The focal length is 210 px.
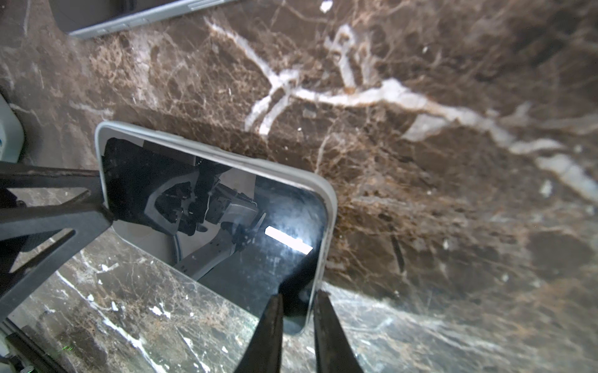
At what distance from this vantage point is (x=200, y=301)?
0.15m

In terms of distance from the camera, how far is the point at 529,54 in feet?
0.20

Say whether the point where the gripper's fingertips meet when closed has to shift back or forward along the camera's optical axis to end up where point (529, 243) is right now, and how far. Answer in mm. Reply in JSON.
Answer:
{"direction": "back", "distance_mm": 22}

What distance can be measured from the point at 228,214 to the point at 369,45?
89mm

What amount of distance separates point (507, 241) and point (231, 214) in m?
0.11

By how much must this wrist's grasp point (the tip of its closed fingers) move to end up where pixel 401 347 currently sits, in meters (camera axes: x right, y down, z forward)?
(0.049, 0.021, 0.004)

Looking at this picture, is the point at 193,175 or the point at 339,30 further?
the point at 193,175

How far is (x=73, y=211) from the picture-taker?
11.2cm

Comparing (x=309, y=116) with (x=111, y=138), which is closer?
(x=309, y=116)

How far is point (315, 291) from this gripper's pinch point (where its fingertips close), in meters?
0.01

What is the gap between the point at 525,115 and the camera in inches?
2.57

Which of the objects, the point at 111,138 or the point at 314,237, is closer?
the point at 314,237

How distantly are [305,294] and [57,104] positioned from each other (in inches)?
8.48

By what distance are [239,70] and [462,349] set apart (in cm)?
15.0

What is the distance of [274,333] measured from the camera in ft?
0.23

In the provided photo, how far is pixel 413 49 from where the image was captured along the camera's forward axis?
0.07 m

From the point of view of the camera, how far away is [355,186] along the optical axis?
3.51 inches

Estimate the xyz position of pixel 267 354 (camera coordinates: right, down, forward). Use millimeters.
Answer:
(-9, 46, 61)

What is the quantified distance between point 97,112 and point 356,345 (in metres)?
0.21

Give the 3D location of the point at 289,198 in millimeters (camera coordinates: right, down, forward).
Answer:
(-4, 5, 88)

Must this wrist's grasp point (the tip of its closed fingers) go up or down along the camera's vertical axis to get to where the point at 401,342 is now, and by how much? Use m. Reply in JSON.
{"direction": "down", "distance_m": 0.019}

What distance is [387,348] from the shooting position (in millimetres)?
102

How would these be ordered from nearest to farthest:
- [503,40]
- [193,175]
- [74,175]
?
[503,40] < [193,175] < [74,175]

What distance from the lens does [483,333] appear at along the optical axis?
84mm

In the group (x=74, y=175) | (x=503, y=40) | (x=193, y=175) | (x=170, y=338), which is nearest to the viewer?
(x=503, y=40)

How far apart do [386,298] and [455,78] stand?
0.09 metres

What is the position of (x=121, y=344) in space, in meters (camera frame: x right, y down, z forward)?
(-0.178, 0.149, 0.208)
